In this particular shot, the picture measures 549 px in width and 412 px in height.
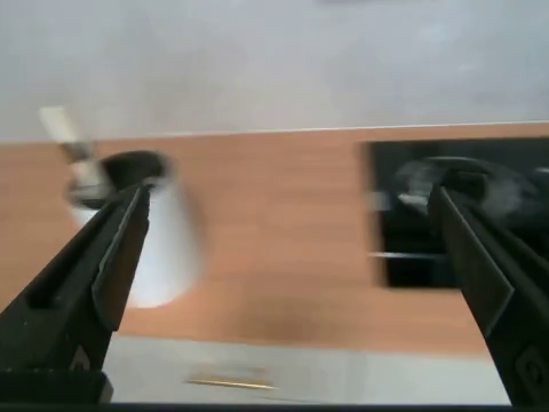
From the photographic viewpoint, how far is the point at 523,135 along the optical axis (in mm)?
848

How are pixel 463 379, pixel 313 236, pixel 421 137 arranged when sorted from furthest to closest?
pixel 421 137 > pixel 313 236 > pixel 463 379

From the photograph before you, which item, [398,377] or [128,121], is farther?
[128,121]

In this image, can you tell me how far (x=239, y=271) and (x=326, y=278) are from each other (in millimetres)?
144

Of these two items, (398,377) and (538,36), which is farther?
(538,36)

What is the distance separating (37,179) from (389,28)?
918mm

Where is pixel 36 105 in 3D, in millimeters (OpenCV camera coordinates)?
(-644, -270, 984)

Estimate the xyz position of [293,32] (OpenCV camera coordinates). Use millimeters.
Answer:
(40, -374, 807)

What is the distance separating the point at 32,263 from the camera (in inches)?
27.18

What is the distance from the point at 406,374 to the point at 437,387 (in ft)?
0.187

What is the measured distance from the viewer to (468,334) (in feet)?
1.631

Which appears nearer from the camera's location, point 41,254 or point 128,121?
point 41,254

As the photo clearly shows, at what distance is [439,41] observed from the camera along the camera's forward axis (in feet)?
2.583

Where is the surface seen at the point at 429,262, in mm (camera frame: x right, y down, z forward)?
(246, 90, 601)

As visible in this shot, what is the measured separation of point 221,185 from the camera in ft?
2.739

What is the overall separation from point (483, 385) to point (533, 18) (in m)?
0.693

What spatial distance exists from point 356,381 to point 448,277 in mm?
209

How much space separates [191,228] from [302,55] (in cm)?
47.9

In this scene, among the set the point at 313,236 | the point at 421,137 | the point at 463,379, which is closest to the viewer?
the point at 463,379

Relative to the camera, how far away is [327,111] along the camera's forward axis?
0.911m

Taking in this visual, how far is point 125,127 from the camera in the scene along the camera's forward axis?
3.296 feet

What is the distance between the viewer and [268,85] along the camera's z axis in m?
0.885

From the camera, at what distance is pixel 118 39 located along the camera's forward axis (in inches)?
33.68
